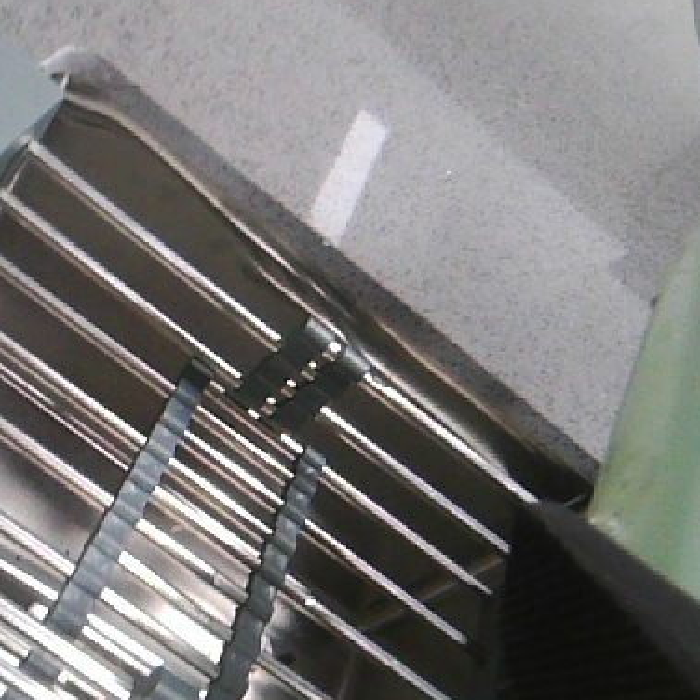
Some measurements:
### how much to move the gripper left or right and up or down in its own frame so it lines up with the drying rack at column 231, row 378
Aligning the claw with the drying rack at column 231, row 378 in gripper coordinates takes 0.2 cm left and 10.7 cm down.

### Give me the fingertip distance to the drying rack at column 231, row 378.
The fingertips are 32.1 cm from the drying rack at column 231, row 378.

